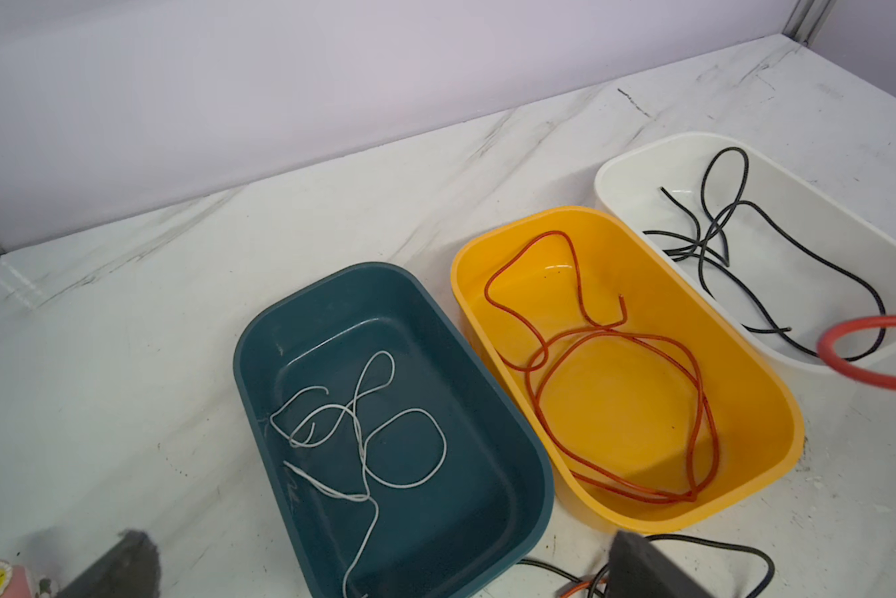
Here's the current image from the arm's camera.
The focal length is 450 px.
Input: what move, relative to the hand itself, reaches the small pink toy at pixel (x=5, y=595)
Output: left 239 millimeters / down 195 millimeters / forward 119 millimeters
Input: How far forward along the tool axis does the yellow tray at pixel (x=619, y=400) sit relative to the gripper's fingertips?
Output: 230 millimeters
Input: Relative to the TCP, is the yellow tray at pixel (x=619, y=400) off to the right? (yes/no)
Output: yes
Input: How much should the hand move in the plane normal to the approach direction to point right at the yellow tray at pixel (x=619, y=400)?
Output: right 192 millimeters / down 141 millimeters
